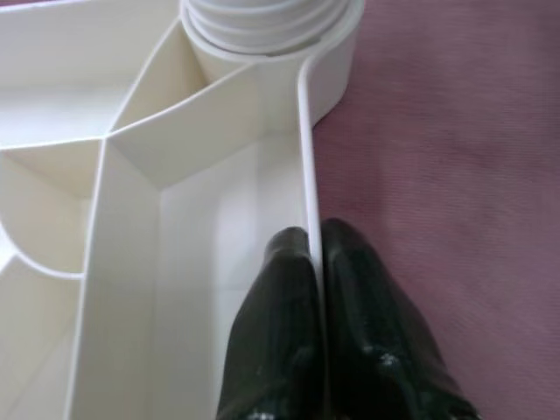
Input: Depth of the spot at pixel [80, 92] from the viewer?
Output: Approximately 0.190 m.
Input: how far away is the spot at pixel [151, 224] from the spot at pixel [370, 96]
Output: Approximately 0.102 m.
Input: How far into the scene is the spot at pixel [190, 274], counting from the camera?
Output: Approximately 0.135 m.
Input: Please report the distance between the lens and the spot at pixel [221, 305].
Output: Approximately 0.129 m.
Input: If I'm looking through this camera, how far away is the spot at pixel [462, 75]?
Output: Approximately 0.142 m.
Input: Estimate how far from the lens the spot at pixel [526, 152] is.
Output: Approximately 0.126 m.
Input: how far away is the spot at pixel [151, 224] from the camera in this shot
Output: Approximately 0.143 m.
